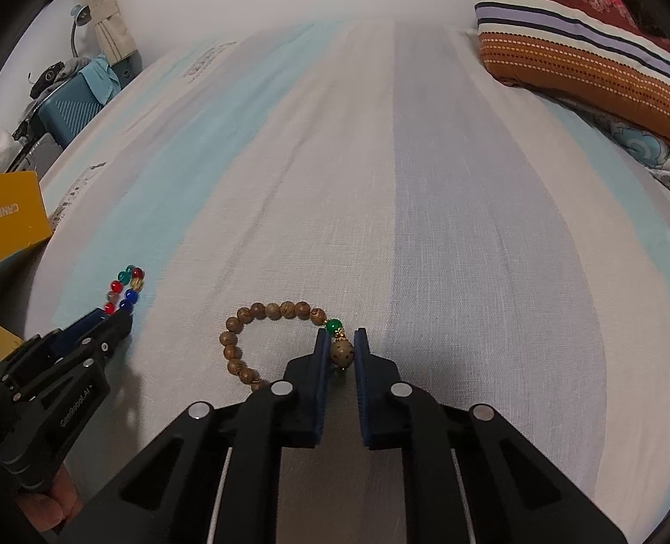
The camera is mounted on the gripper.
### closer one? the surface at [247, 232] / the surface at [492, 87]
The surface at [247, 232]

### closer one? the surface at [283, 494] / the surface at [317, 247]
The surface at [283, 494]

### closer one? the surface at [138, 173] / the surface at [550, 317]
The surface at [550, 317]

